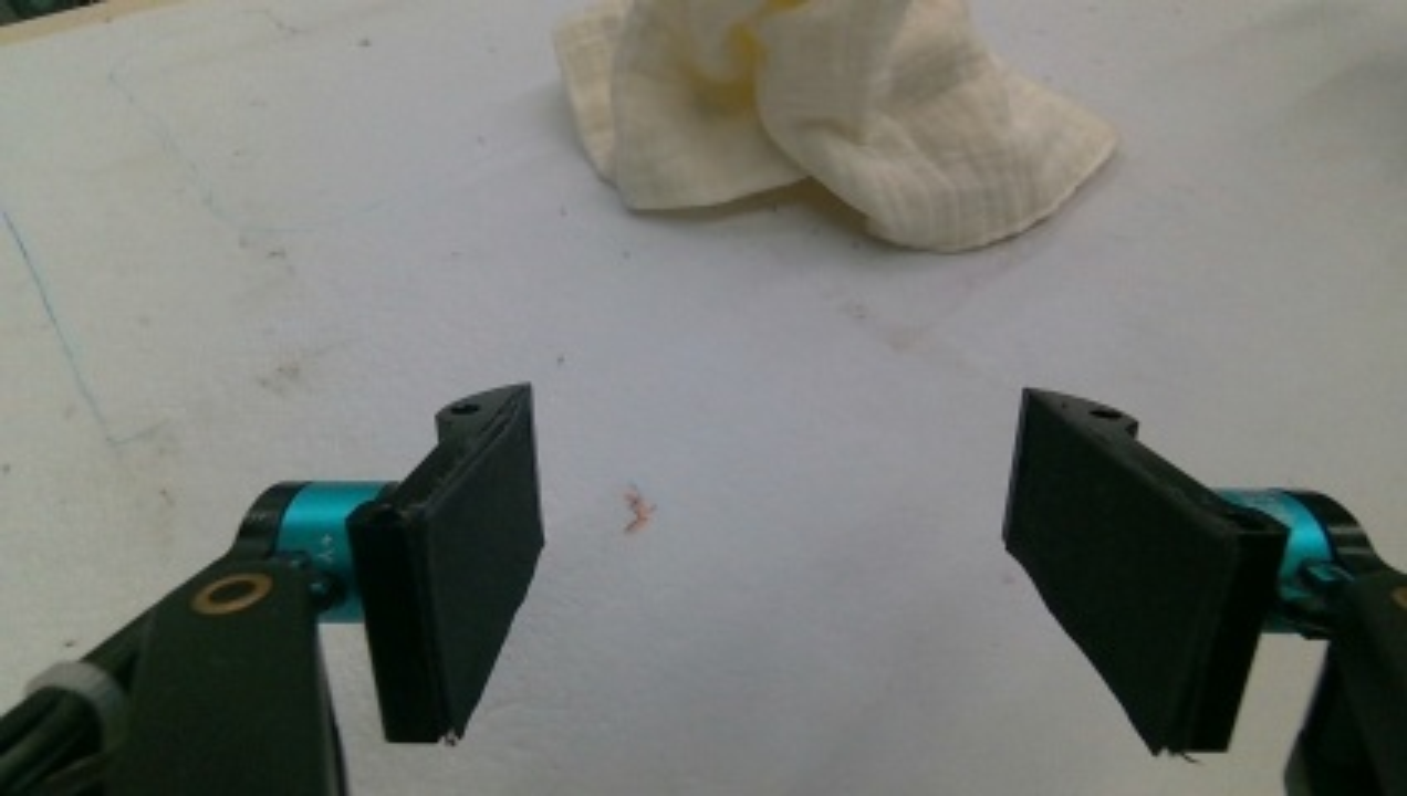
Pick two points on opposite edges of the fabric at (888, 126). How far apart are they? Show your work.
Physical size ≈ 20.4 cm
Opposite edges: (579, 126), (1110, 126)
Size in pixels = 1110 − 579 = 531 px
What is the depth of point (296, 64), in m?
0.309
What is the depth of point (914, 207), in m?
0.235
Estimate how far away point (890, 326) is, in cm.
21.7
